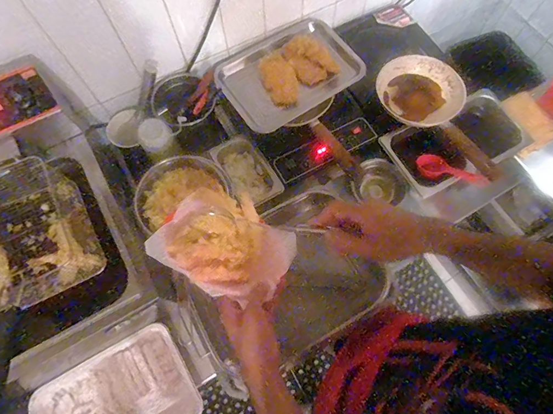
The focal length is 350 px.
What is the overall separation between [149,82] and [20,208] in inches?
13.07

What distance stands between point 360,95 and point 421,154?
0.197m

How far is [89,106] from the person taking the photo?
77.0 cm

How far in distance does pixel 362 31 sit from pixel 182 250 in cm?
75.4

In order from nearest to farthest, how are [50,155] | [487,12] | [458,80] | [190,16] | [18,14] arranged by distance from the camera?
1. [18,14]
2. [50,155]
3. [190,16]
4. [458,80]
5. [487,12]

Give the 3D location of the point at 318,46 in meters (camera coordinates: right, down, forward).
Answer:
(0.098, -0.372, 0.811)

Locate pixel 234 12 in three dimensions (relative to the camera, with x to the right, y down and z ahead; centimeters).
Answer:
(-8.8, -41.4, 75.2)

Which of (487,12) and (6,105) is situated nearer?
(6,105)

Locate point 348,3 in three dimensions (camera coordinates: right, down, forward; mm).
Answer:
(183, -518, 883)

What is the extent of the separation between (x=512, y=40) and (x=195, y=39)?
4.161ft

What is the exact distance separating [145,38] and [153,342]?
1.959 feet

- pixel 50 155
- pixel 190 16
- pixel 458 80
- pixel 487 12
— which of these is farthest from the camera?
pixel 487 12

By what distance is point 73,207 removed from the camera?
662 millimetres

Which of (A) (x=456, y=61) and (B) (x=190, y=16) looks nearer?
(B) (x=190, y=16)

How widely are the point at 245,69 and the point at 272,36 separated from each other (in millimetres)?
122

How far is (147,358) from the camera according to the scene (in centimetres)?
68.6

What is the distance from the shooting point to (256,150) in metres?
0.795

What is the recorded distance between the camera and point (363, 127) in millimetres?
812

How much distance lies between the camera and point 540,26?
1.288 m

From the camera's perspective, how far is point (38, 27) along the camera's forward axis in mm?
599

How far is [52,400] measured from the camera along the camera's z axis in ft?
2.152

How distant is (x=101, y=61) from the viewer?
705 millimetres
